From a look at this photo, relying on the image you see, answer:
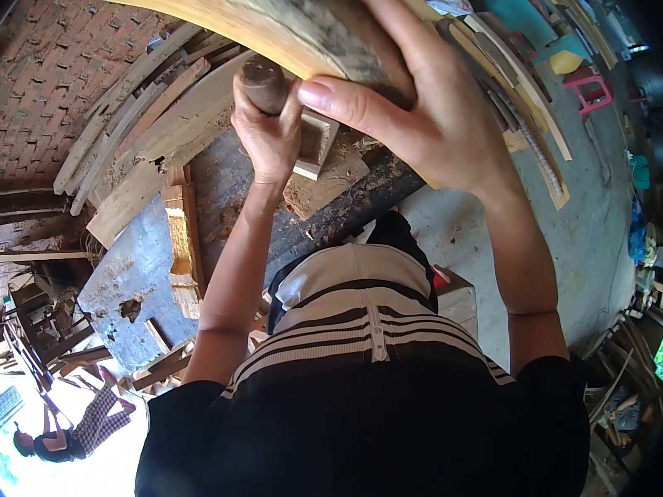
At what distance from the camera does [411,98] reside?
0.110 metres

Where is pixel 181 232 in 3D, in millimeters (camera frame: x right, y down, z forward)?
(-391, -44, 584)

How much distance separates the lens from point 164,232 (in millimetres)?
597

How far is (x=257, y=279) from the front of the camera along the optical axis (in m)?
0.313

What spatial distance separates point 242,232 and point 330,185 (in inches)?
8.68

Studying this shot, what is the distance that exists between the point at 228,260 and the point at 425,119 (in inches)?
10.10

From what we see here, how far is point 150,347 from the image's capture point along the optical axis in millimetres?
670

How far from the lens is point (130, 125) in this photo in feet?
2.361

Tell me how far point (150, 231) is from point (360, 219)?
1.920 ft

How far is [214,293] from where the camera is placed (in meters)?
0.285

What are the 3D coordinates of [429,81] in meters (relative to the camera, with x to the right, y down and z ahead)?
(0.047, -0.078, 0.094)

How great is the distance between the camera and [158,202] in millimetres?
576

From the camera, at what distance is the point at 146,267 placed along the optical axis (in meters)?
0.614

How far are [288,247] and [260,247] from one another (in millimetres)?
315

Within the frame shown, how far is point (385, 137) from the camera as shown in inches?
4.22

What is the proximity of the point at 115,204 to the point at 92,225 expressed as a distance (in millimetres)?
179

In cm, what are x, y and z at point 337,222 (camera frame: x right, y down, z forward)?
(1.4, -6.1, 60.0)

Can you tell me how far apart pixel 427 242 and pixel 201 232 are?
1.100 m
